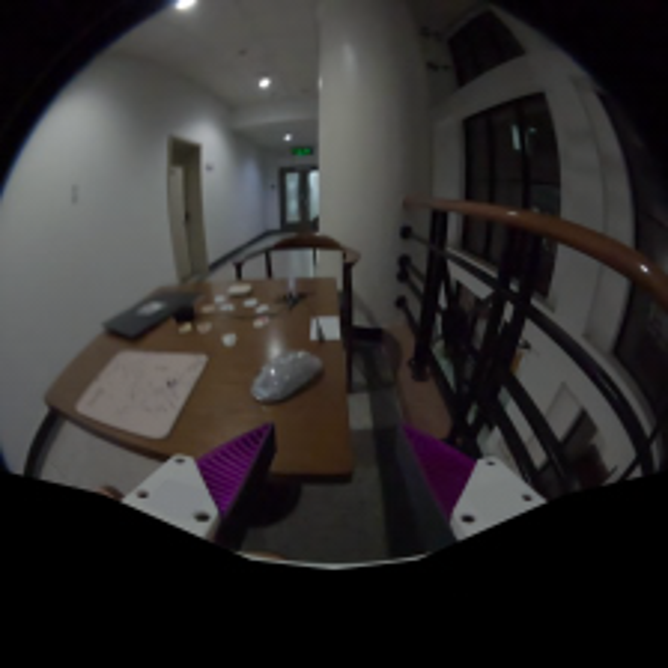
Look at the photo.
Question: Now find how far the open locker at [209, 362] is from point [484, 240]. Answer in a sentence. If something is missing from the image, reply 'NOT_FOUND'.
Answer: NOT_FOUND

Question: Camera distance of the brown wooden counter at [225, 413]? Tell me briefly. If something is missing from the image, reply 'NOT_FOUND'.
Answer: Looks like 34 centimetres.

Question: Distance from camera: which is greater, point [132, 222] or point [260, 377]? Tell me briefly.
Answer: Point [132, 222], I'd say.

